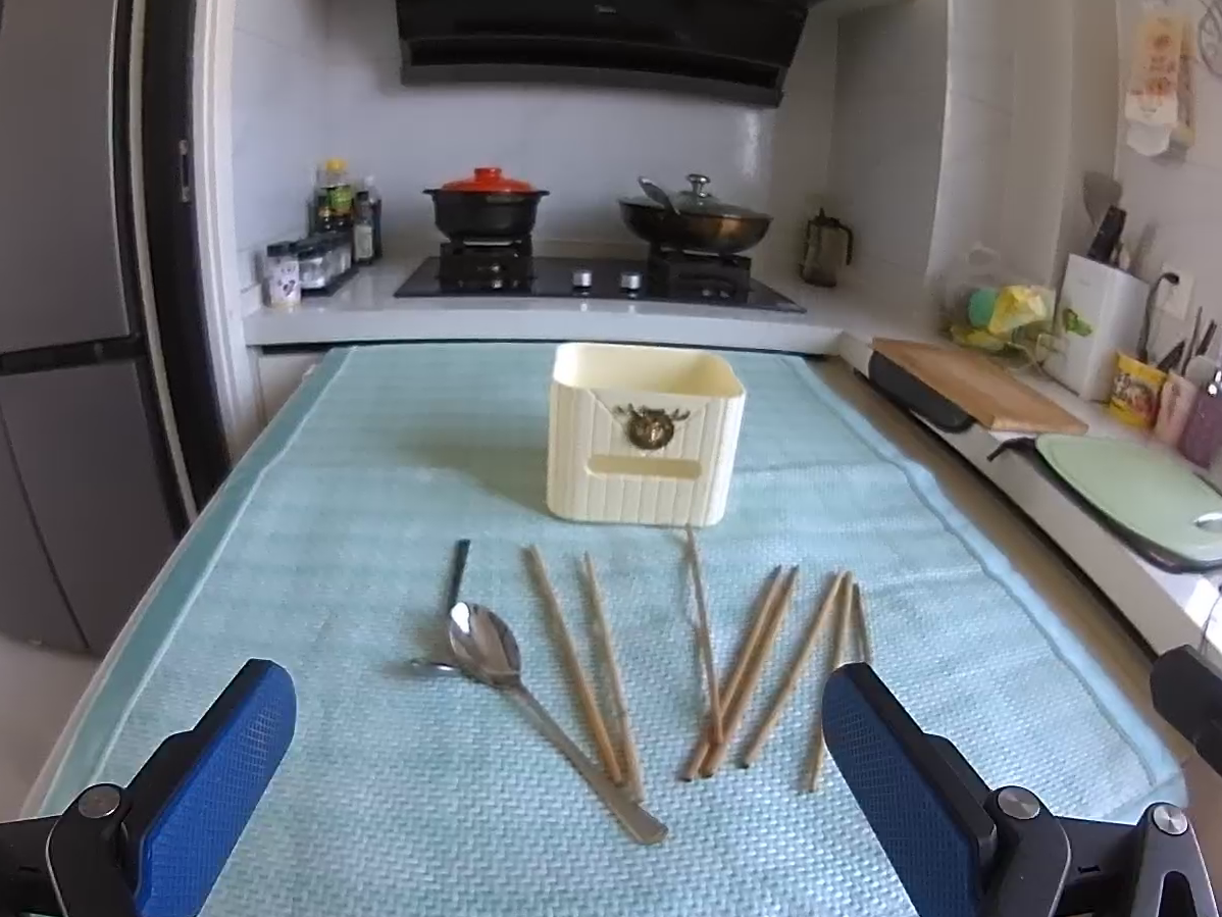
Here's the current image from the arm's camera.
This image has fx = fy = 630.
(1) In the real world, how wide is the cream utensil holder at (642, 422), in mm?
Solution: Best guess: 157 millimeters.
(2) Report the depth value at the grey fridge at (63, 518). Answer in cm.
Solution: 104.0 centimeters.
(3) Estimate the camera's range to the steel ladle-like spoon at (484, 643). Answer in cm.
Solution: That's 39.3 centimeters.
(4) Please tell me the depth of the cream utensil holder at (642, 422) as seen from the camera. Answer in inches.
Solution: Somewhere near 19.8 inches.
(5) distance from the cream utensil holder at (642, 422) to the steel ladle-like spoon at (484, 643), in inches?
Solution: Estimated: 8.7 inches.
